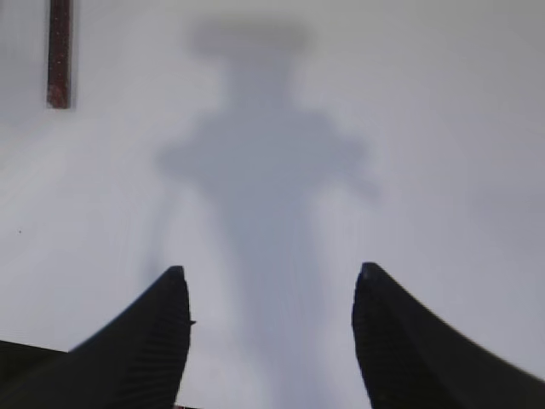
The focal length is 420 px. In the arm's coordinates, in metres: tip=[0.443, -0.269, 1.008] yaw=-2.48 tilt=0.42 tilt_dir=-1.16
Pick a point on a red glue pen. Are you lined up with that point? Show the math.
Red glue pen: at (59, 52)
Spot straight below the gripper: (234, 214)
Error right in the picture ~ -0.133 m
Error up in the picture ~ 0.125 m
Picture right, in the arm's axes = (cos(yaw), sin(yaw)) = (cos(-2.48), sin(-2.48)) = (-0.789, -0.614)
Picture up, in the arm's axes = (-sin(yaw), cos(yaw)) = (0.614, -0.789)
Move = error right * picture right + error up * picture up = -0.133 * (-0.789, -0.614) + 0.125 * (0.614, -0.789) = (0.182, -0.017) m
Goal = tip + move = (0.443, -0.269) + (0.182, -0.017) = (0.625, -0.286) m
Length of the move = sqrt(0.182**2 + (-0.017)**2) = 0.183 m
Lined up (within 0.02 m)? 0.183 >= 0.02, so no
